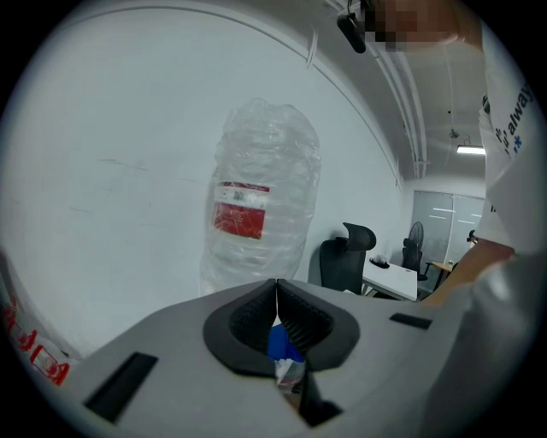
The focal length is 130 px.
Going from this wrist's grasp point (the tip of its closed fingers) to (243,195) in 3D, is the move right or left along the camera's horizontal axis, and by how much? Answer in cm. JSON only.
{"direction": "left", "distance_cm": 6.2}

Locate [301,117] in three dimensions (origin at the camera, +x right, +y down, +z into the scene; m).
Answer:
(0.056, -0.204, 0.223)

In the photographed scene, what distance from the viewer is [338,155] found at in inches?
28.21

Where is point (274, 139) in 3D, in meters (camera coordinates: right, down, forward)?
(0.001, -0.138, 0.207)

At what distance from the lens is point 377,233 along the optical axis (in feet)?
4.217

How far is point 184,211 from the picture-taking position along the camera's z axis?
347 mm

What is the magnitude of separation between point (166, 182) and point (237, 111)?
0.287 metres

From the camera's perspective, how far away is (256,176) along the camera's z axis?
21.7 centimetres

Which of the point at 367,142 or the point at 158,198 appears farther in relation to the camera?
the point at 367,142

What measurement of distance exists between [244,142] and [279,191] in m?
0.109

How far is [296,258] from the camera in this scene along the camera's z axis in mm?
270

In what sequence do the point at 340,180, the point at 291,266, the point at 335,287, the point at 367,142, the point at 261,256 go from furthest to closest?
the point at 367,142, the point at 340,180, the point at 335,287, the point at 291,266, the point at 261,256

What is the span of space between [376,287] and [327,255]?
0.516 metres

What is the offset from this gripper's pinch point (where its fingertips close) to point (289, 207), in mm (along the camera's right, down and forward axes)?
(20, -70, 124)

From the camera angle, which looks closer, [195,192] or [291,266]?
[291,266]

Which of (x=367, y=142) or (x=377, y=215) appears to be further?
(x=377, y=215)

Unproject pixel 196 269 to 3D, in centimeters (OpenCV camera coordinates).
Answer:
(-26.3, 18.0, 37.8)

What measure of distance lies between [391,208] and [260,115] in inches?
92.63

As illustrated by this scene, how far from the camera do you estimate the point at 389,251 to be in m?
1.925

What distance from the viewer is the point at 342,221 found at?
0.800m

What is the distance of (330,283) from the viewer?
615 mm

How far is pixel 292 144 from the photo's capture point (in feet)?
0.712

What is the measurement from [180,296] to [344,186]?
1015 millimetres

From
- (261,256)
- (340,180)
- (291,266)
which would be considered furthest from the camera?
(340,180)

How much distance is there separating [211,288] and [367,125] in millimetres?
1664

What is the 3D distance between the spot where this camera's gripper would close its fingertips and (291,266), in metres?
0.169

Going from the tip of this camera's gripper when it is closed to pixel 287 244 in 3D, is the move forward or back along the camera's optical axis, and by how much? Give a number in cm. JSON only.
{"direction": "forward", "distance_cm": 13.4}
